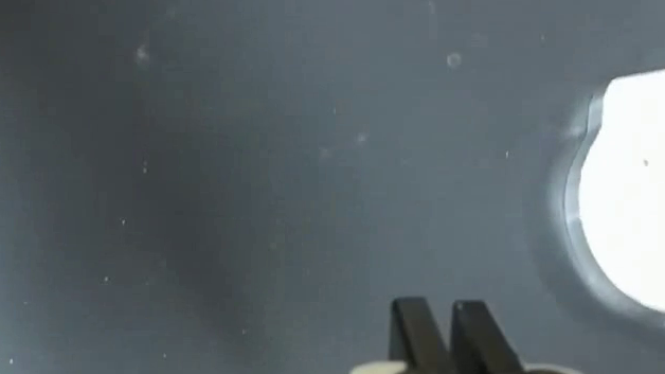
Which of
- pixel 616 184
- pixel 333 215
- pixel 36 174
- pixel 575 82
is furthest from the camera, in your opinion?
pixel 575 82

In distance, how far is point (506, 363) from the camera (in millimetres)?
138

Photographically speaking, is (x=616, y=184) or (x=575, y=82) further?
(x=575, y=82)

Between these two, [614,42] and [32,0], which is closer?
[32,0]

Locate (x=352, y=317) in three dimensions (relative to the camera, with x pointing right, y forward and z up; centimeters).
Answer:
(1.2, 48.8, -8.3)

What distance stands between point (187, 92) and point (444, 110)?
6.80 inches

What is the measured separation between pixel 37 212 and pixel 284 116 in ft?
0.537

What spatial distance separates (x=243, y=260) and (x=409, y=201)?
11.8 cm

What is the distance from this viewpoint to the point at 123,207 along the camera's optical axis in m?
0.465

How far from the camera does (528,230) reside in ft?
1.756

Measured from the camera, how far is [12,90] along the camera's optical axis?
463 mm

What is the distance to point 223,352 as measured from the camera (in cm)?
46.2

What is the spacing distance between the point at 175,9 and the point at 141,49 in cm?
3.5

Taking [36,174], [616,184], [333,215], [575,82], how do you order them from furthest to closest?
[575,82], [616,184], [333,215], [36,174]

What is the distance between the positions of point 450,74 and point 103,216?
252mm

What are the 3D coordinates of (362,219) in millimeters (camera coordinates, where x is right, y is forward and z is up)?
(19, 505, -22)

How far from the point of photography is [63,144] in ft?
1.522

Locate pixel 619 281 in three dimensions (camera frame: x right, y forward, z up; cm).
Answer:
(19.0, 51.7, -6.3)

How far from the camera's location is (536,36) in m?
0.573

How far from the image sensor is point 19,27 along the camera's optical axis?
0.473 m

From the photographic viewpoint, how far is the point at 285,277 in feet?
1.583

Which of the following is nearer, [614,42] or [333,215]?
[333,215]

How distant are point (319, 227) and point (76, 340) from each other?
16.3 cm
